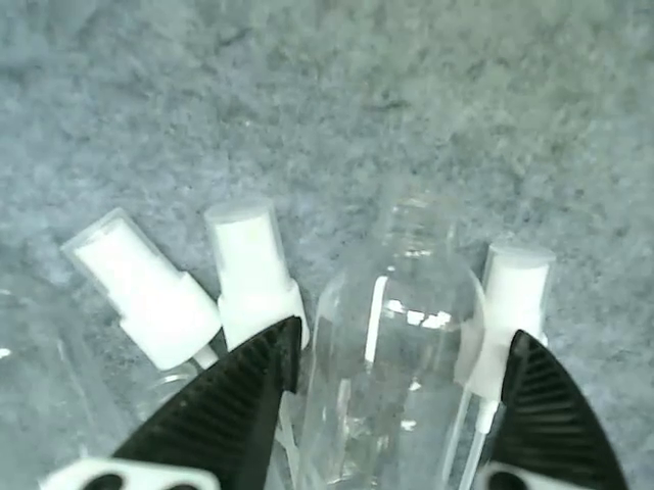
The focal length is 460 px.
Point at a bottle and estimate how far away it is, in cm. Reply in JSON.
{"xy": [380, 305], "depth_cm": 12.5}
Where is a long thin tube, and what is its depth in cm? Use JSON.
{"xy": [480, 438], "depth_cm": 14.4}
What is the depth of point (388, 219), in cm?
12.7
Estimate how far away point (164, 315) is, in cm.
11.7
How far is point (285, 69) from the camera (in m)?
0.113
